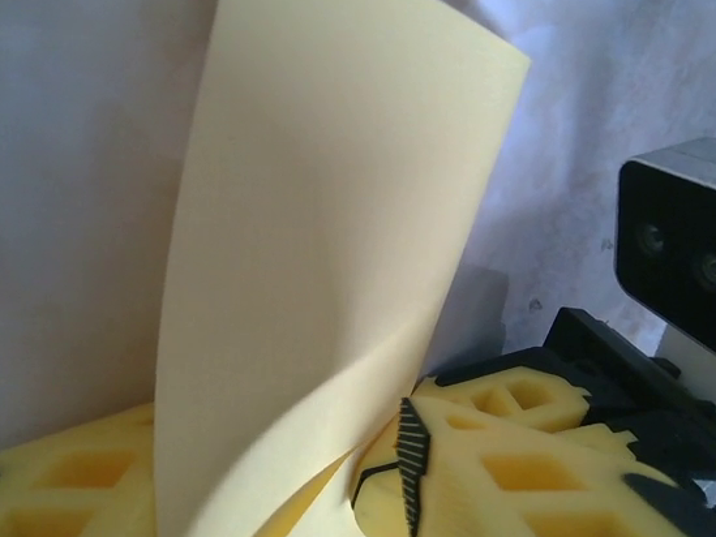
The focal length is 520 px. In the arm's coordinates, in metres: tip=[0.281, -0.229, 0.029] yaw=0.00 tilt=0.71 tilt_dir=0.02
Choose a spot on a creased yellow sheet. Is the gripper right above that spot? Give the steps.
Creased yellow sheet: pixel (352, 116)
Spot straight below the gripper: (259, 375)
Gap right in the image ≈ 0.015 m
Gap up in the image ≈ 0.052 m
Image right, in the arm's axes = (cos(yaw), sin(yaw)) = (cos(0.00), sin(0.00)) = (1.000, 0.000)
Image up, in the arm's axes = (-sin(yaw), cos(yaw)) = (0.000, 1.000)
Move = gap right × image right + gap up × image up = 0.015 × (1.000, 0.000) + 0.052 × (0.000, 1.000) = (0.015, 0.052) m
New position = tip + move = (0.281, -0.229) + (0.015, 0.052) = (0.296, -0.177) m
Length of the move = √(0.015² + 0.052²) = 0.054 m
Lined up (within 0.02 m)? 0.054 ≥ 0.02, so no
